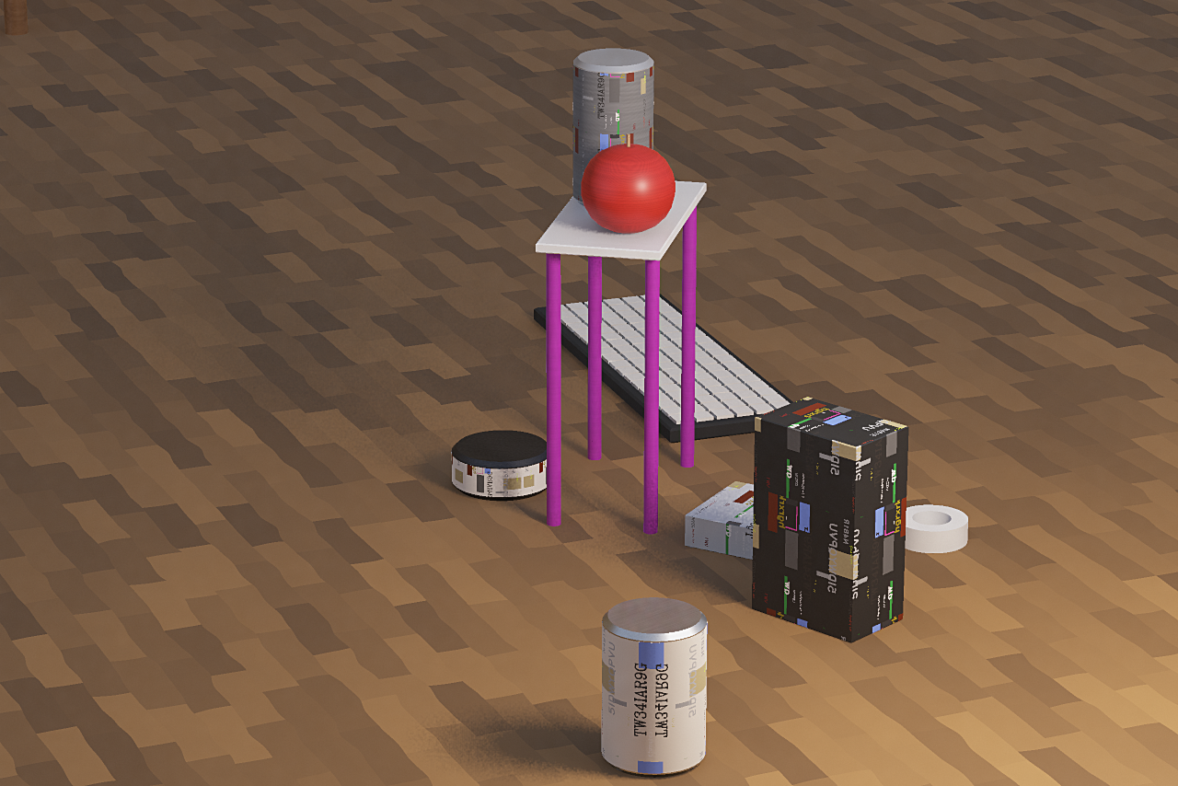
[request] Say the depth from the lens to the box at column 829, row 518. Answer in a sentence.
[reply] It's roughly 2.95 m from the lens.
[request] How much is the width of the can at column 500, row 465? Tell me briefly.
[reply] Probably around 0.08 m.
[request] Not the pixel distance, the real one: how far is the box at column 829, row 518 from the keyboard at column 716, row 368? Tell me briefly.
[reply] Straight line: 0.58 m.
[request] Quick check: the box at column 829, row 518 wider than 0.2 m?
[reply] no
